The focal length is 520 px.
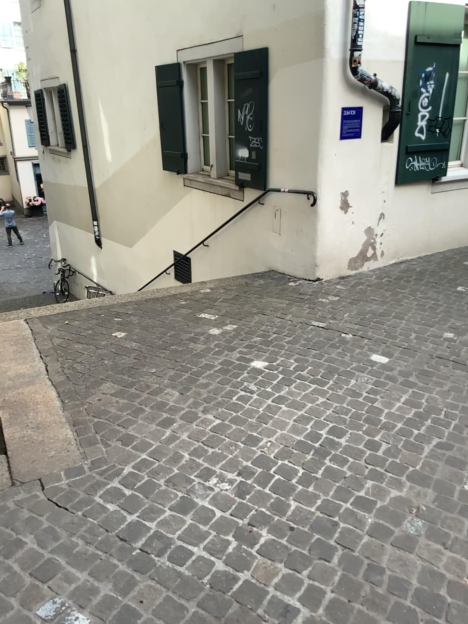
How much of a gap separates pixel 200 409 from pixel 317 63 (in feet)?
11.4

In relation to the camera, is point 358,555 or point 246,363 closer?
point 358,555

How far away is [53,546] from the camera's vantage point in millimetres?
1956

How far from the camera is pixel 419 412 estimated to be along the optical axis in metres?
2.87

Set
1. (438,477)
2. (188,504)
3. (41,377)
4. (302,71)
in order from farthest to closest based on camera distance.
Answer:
(302,71) → (41,377) → (438,477) → (188,504)

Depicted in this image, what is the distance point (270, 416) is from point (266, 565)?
40.1 inches

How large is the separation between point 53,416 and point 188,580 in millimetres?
1399

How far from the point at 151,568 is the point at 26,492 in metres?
0.74

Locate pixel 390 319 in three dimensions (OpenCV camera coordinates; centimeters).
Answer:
(125, 11, 411)

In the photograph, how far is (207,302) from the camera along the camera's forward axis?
461 cm

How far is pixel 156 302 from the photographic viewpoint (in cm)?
466

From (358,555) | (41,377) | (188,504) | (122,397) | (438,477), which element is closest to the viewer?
(358,555)

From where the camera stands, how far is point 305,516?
210 cm

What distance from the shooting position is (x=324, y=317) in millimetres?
4164

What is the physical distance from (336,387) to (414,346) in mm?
866

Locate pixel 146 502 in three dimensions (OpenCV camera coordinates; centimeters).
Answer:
(-37, 83, 218)

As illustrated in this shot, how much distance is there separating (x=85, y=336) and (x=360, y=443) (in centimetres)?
229

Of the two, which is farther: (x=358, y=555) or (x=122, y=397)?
(x=122, y=397)

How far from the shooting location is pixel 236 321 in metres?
4.14

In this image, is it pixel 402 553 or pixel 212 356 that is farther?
pixel 212 356

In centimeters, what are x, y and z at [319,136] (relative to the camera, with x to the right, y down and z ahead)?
(80, -156, 479)

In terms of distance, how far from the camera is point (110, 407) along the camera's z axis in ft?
9.73

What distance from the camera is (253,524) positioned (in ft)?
6.77
